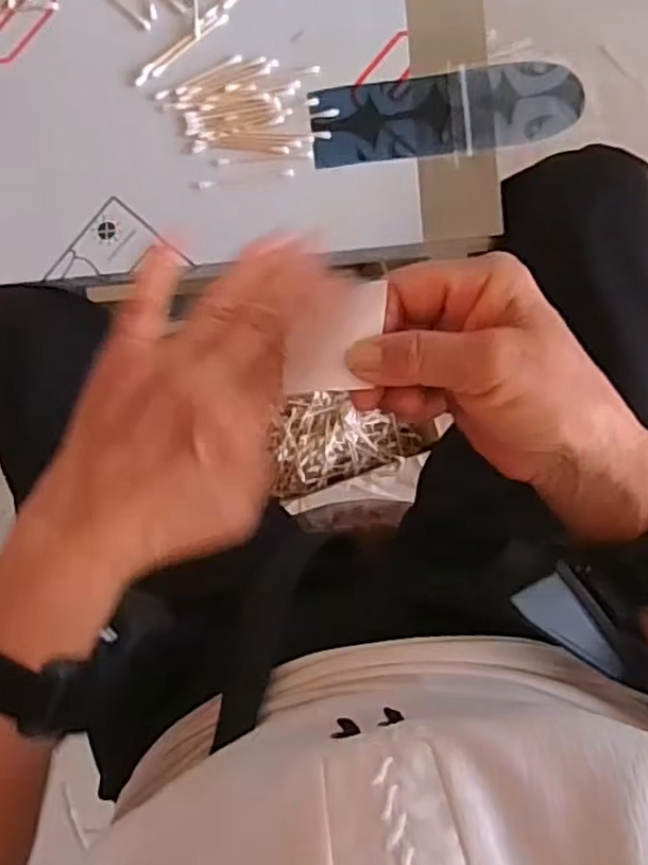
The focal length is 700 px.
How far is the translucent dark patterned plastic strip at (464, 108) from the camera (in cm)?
51.7
